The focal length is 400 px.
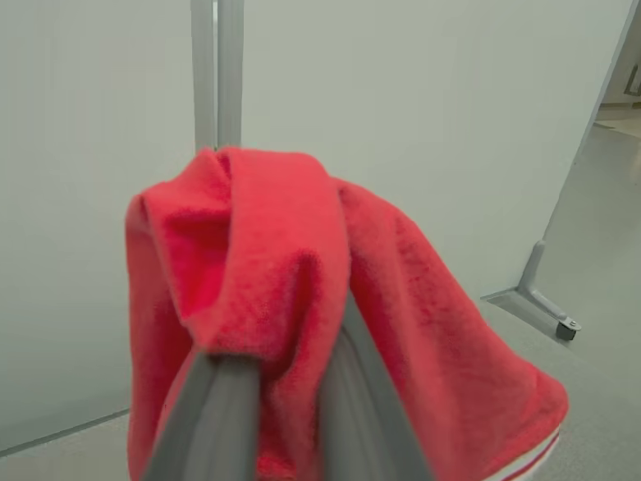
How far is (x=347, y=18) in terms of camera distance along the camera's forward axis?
1.587ft

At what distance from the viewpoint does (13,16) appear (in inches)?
12.21

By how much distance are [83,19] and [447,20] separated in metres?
0.474

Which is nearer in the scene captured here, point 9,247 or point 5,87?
point 5,87

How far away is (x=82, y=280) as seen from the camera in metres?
0.461

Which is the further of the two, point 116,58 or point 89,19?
point 116,58

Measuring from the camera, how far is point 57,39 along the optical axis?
338 millimetres

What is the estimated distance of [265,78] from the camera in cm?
46.1

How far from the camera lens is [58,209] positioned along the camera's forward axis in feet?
1.344

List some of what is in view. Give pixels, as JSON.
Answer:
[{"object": "cloth", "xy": [271, 260]}]

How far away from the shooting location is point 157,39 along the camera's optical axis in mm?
386

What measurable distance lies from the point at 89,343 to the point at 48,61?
13.88 inches

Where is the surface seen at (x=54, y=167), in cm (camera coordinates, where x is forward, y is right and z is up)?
(38.7, -28.0, 7.7)

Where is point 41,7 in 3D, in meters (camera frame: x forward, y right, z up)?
(0.319, -0.253, 0.212)

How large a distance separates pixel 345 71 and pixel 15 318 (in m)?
0.511

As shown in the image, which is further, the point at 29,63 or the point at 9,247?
the point at 9,247

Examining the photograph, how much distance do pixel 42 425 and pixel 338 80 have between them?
619mm

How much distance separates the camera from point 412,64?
57.2 centimetres
